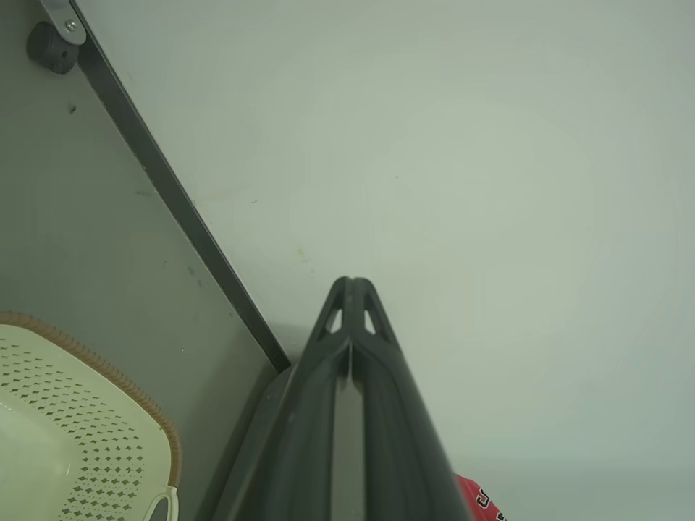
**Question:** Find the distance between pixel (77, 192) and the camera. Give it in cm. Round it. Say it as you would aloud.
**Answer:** Forty-nine centimetres

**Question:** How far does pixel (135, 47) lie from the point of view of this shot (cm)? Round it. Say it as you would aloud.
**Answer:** Fifty-one centimetres

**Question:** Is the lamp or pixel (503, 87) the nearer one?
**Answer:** Not found

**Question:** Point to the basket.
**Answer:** (124, 387)

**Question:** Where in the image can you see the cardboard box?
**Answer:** Not in view

